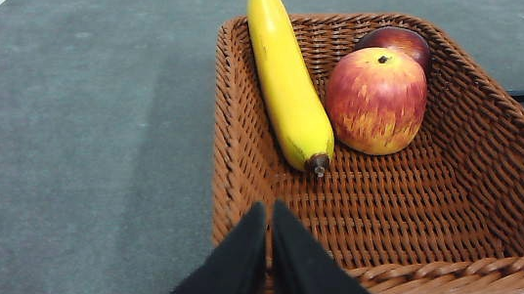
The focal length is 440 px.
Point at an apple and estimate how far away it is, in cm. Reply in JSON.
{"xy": [377, 99], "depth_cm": 29.0}
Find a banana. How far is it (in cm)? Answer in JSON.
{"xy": [287, 83], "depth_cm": 32.2}
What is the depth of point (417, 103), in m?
0.30
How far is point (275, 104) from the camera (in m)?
0.31
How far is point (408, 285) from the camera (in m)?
0.18
